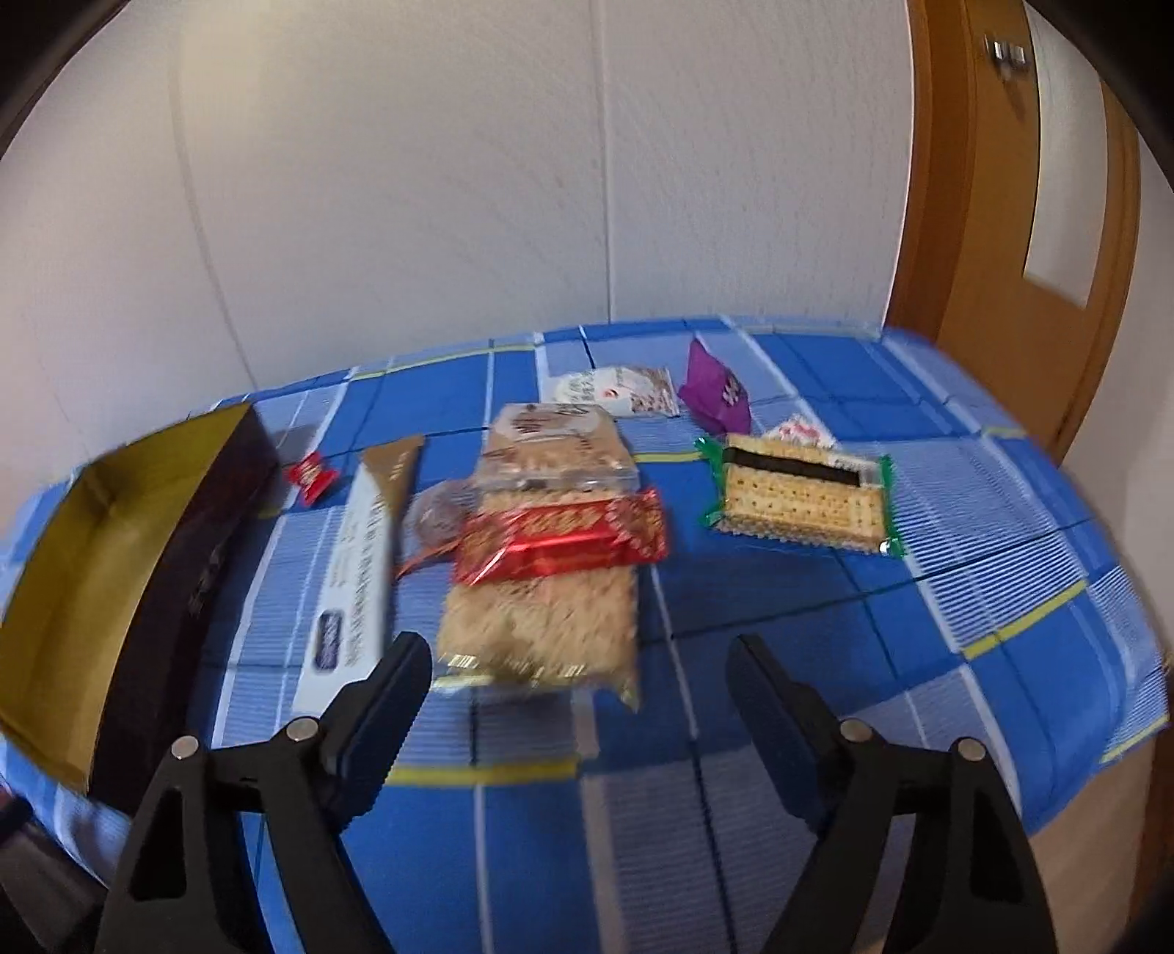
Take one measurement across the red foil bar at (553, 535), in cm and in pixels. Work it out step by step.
Actual size: about 2.9 cm
Endpoints: (549, 502), (558, 574)
Size in pixels = sqrt((558 - 549)^2 + (574 - 502)^2) = 73 px
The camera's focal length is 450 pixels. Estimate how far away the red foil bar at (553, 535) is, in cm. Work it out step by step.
Depth = focal length * actual size / size in pixels = 450 * 2.9 / 73 = 17.9 cm
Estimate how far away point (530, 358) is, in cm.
34.8
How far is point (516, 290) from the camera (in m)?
0.385
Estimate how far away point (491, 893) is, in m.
0.105
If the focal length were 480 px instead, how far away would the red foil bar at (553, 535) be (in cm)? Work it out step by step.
Depth = focal length * actual size / size in pixels = 480 * 2.9 / 73 = 19.1 cm
